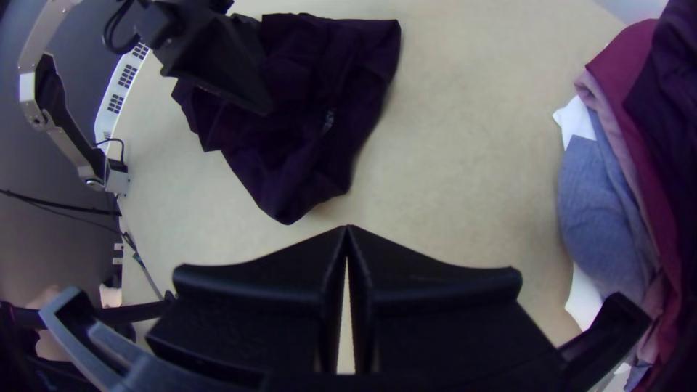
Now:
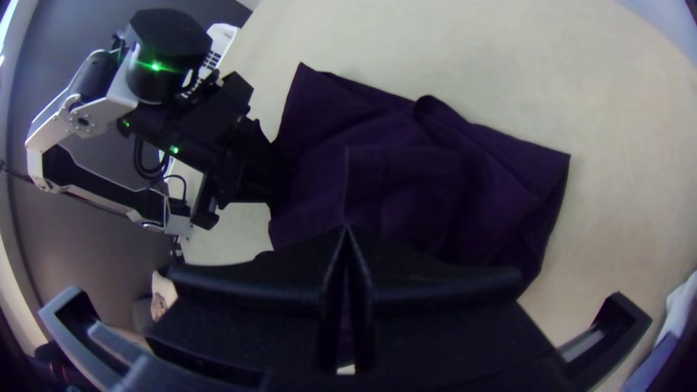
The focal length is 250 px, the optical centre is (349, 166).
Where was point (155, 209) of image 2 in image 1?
[100, 167]
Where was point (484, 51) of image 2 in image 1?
out of view
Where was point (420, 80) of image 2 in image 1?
[302, 11]
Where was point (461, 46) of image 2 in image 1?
out of view
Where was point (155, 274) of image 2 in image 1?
[101, 286]
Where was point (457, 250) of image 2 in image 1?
[319, 80]
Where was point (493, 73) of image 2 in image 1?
out of view
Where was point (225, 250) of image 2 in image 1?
[157, 180]
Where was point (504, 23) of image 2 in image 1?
out of view
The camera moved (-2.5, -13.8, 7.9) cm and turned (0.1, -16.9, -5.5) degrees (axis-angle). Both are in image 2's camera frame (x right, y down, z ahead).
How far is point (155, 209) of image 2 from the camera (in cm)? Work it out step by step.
Same point in image 1: (100, 167)
Lens distortion: too large to triangulate
Estimated depth ≈ 39.5 cm
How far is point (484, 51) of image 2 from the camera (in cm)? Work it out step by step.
Same point in image 1: out of view, so can't triangulate
Estimated depth ≈ 19.4 cm
